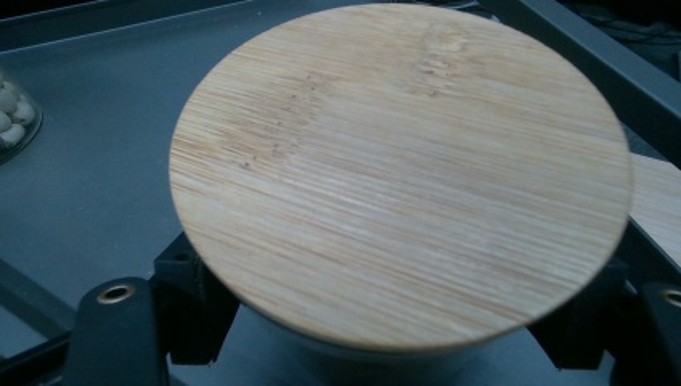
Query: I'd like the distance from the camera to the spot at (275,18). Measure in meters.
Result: 0.270 m
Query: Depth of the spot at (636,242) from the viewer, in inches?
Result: 5.0 in
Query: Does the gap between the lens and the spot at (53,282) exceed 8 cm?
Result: yes
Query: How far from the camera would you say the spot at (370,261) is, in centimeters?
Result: 6.0 cm
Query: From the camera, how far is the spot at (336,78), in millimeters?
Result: 85 mm
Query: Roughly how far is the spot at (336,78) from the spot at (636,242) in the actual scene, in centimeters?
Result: 12.7 cm
